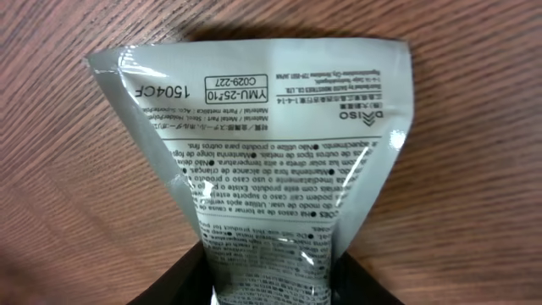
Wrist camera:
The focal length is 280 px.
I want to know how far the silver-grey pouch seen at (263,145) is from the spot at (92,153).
roughly 8.8 centimetres
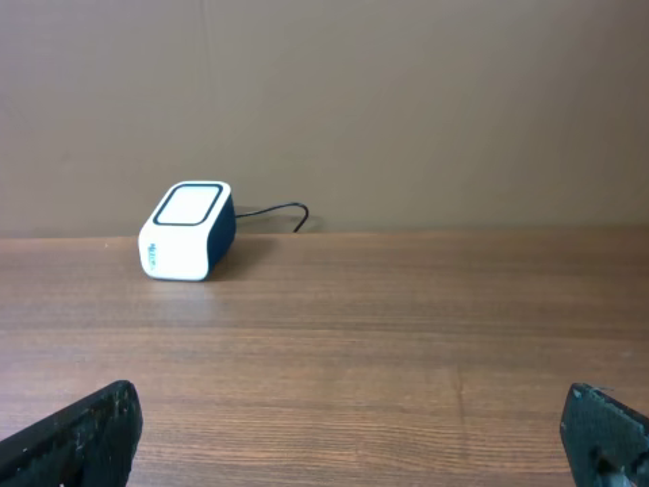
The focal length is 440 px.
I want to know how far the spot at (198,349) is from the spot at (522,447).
roughly 28.7 centimetres
